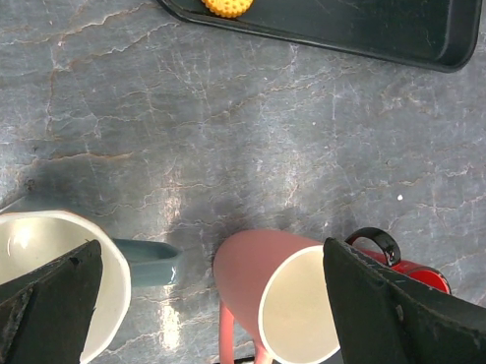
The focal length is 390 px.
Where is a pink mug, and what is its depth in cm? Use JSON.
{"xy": [268, 273], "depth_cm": 23.9}
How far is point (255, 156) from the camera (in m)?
0.334
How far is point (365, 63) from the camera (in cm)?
36.9
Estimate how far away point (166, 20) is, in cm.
29.0
